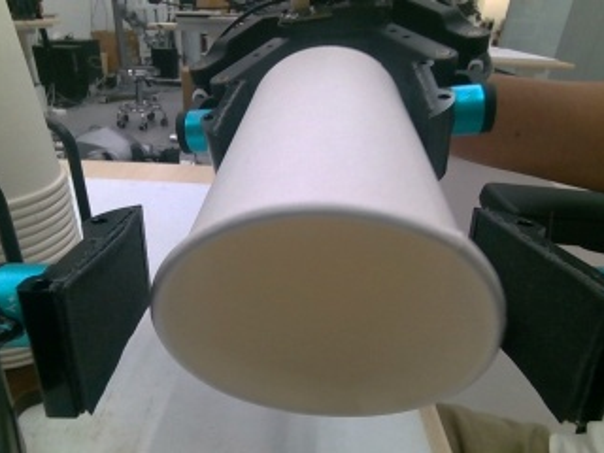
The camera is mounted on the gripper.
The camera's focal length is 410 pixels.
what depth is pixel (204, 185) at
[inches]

About 19.3 in.

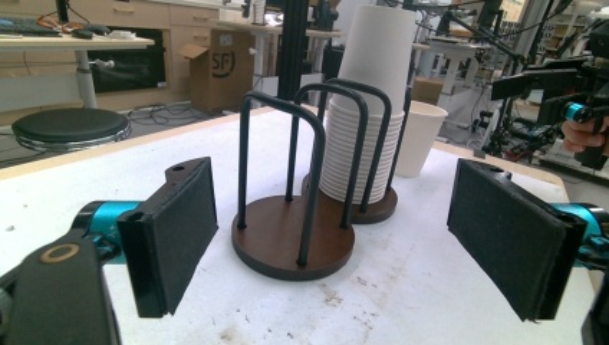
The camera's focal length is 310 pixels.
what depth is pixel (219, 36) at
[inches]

About 90.2 in.

